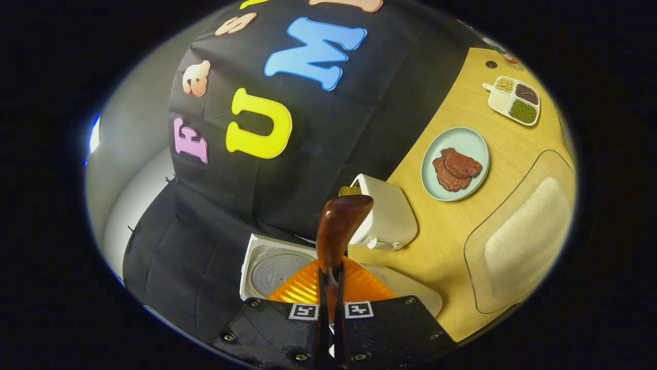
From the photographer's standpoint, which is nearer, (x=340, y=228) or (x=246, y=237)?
(x=340, y=228)

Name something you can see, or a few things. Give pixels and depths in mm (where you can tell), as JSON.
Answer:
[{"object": "pale green plate", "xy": [475, 144]}, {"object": "wooden spoon", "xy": [340, 223], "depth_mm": 89}, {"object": "white chopstick holder", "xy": [387, 216], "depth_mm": 353}, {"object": "wooden table", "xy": [451, 231], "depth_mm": 276}]

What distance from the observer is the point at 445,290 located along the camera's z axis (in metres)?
0.210

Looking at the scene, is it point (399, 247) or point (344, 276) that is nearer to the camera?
point (344, 276)

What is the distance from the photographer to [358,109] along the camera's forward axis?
476 millimetres

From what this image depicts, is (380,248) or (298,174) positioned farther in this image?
(298,174)

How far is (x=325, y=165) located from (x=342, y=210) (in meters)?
0.568

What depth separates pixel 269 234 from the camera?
95.7 cm

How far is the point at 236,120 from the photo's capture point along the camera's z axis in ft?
1.807

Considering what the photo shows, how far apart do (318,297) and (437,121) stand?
0.576 m

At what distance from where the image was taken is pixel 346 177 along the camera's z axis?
666 mm

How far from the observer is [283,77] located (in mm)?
426

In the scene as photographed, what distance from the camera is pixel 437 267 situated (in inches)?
10.58

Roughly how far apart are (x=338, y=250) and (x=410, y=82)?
0.562 m

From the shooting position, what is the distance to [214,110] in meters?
0.524

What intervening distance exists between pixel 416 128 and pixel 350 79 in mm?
289

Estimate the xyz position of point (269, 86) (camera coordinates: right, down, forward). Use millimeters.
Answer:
(-213, -409, 449)

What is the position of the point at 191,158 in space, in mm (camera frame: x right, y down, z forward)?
(-819, -199, 709)
